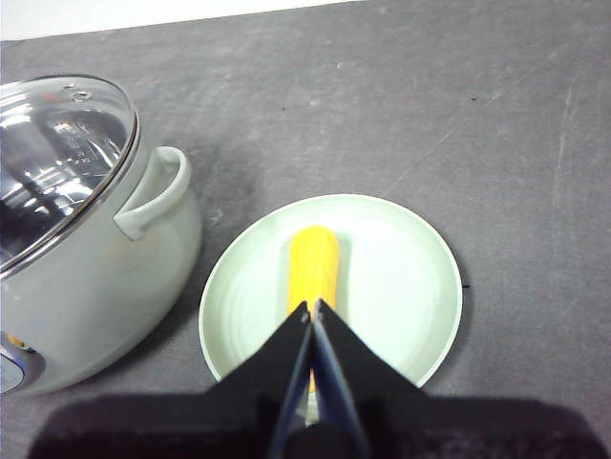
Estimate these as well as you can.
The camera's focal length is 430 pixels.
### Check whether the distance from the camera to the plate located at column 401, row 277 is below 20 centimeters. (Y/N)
N

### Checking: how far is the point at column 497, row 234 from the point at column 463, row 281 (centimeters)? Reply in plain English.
Straight-line distance, the point at column 497, row 234 to the point at column 463, row 281: 5.5 centimeters.

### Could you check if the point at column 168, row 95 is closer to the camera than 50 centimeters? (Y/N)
N

